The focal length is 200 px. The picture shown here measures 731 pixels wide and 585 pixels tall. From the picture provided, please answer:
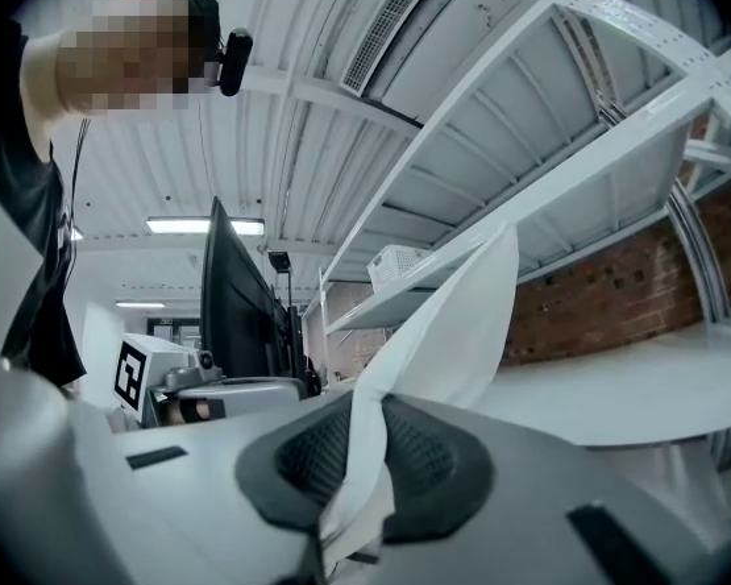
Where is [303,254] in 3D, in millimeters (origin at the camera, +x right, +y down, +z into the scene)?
(-966, -587, 3016)

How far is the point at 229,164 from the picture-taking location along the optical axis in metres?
1.39

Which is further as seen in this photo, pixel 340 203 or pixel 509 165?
pixel 340 203

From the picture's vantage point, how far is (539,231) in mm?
419

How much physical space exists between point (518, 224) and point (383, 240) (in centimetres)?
89.9

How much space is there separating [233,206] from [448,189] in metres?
2.13

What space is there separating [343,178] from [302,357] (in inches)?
66.46

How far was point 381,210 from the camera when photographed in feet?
2.94

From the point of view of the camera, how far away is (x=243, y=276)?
0.62 meters

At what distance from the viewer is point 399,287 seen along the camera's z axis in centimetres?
65.3

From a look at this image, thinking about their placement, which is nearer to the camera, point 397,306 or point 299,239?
point 397,306

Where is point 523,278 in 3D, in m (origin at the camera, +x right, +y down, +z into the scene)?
(0.712, -0.067, 0.750)

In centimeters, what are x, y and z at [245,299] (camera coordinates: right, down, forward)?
(-40.5, 2.3, 61.9)

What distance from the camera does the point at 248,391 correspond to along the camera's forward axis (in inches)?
5.08

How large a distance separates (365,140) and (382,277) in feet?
4.28

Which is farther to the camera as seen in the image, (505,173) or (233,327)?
(505,173)

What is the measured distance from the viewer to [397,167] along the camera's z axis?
67.3 cm

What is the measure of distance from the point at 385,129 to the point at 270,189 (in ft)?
3.95

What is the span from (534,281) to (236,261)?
122.6 centimetres

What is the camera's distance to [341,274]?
1.57m

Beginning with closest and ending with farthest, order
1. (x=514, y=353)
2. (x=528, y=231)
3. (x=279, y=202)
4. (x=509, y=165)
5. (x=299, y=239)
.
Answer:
1. (x=528, y=231)
2. (x=509, y=165)
3. (x=514, y=353)
4. (x=279, y=202)
5. (x=299, y=239)

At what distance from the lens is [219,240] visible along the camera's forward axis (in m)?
0.48

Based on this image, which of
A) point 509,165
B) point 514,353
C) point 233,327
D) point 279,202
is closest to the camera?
point 233,327
